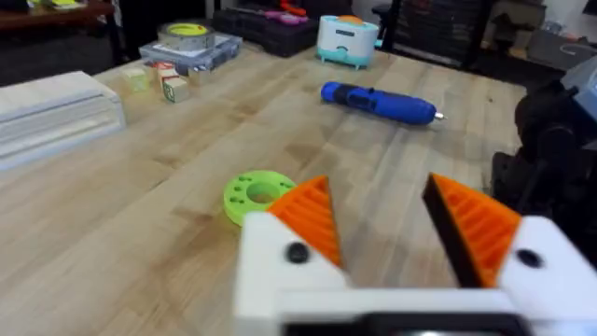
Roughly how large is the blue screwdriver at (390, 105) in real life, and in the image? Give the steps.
Real span ≈ 22.9 cm
Opposite edges: (321, 91), (443, 117)
Apparent span = sqrt((443 - 321)^2 + (117 - 91)^2) = 125 px
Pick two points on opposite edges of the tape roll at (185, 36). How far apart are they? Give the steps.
Real span ≈ 10.7 cm
Opposite edges: (159, 36), (214, 36)
Apparent span = 214 - 159 = 55 px
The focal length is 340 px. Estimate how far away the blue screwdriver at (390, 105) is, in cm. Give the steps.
Depth = focal length * real span / apparent span = 340 * 22.9 / 125 = 62.3 cm
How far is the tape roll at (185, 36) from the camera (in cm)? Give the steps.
Depth = focal length * real span / apparent span = 340 * 10.7 / 55 = 66.1 cm
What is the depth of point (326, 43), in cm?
77.9
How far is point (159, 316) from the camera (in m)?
0.284
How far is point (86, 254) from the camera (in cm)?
32.4
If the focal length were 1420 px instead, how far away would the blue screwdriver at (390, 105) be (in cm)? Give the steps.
Depth = focal length * real span / apparent span = 1420 * 22.9 / 125 = 260.1 cm
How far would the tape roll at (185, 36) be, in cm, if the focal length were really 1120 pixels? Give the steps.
Depth = focal length * real span / apparent span = 1120 * 10.7 / 55 = 217.9 cm
